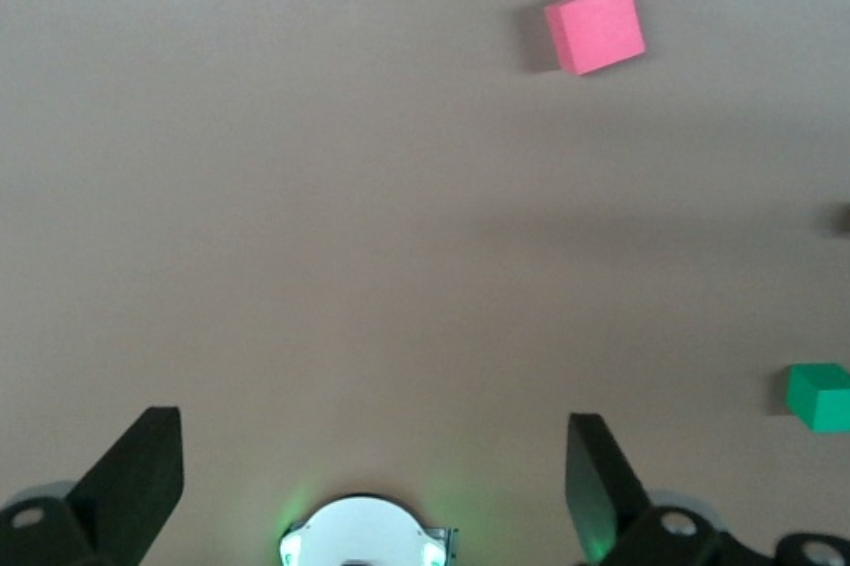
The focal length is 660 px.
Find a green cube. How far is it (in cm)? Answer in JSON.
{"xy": [825, 397], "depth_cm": 64.8}
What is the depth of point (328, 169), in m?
0.63
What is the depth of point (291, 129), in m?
0.62
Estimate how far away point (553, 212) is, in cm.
64.5
